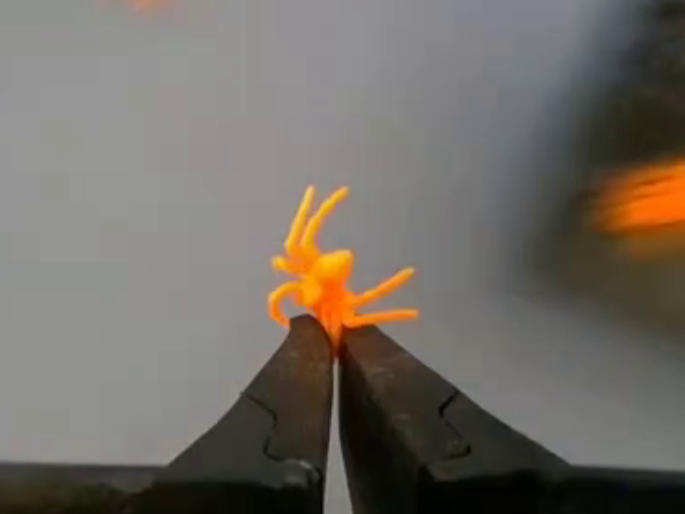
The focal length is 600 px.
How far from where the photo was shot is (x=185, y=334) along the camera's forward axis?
0.715ft

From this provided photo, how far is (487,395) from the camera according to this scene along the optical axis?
22.8 centimetres

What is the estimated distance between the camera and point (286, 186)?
23.3 centimetres

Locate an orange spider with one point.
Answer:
(328, 277)

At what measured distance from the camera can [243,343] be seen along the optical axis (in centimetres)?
22.0

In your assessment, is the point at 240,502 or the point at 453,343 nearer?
the point at 240,502

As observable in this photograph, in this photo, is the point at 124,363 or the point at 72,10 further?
the point at 72,10

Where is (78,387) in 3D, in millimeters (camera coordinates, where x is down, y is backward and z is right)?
(49, -209, -97)

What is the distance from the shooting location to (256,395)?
7.4cm

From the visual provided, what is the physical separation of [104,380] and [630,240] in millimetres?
204

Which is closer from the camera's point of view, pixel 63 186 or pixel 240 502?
pixel 240 502

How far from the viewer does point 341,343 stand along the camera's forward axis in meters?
0.09

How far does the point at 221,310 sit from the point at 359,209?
66 mm

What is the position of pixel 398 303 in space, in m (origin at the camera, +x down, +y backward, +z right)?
(0.017, -0.231, 0.020)

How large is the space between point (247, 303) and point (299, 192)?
4.8 centimetres

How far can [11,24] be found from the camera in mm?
231

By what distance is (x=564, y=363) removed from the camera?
234 millimetres

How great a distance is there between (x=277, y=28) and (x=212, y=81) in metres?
0.04
